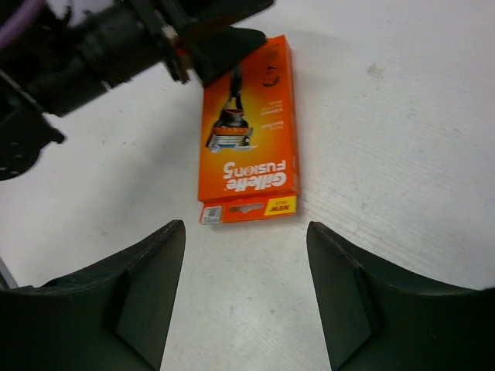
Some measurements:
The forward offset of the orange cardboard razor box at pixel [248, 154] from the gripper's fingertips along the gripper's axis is 13.3 cm.
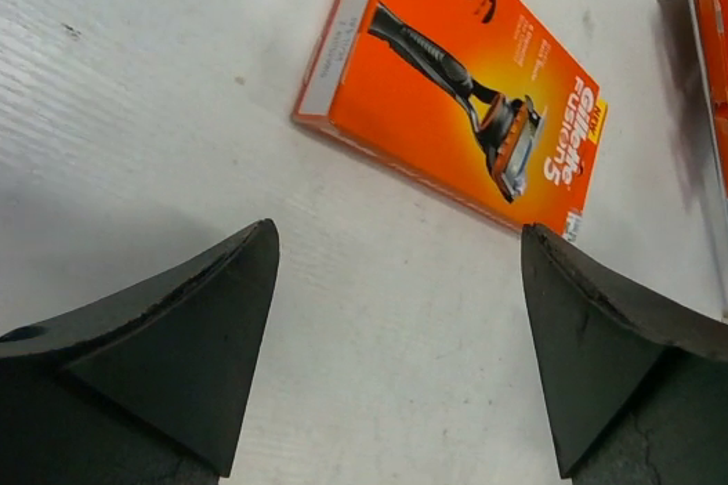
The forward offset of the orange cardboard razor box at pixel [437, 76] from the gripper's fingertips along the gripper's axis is 8.9 cm.
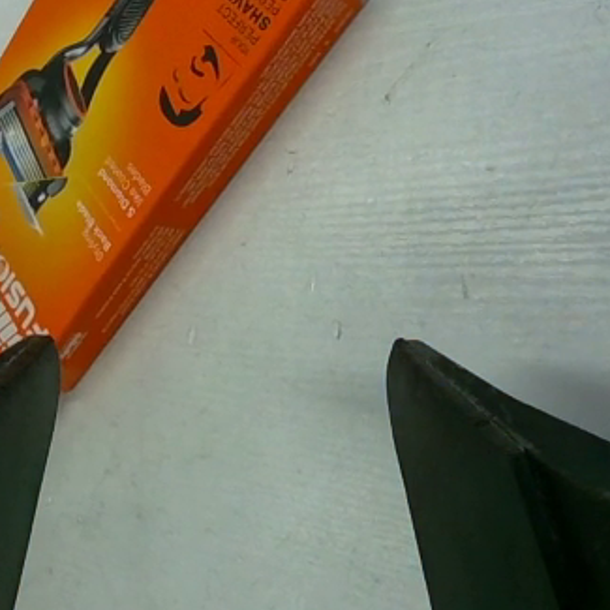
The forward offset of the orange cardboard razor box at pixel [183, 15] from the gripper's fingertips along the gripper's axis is 11.6 cm.
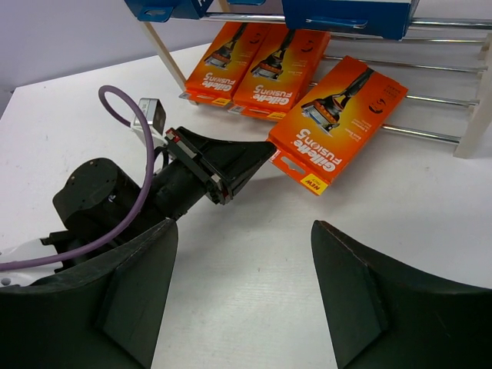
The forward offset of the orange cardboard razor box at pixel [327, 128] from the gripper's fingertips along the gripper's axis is 21.7 cm.
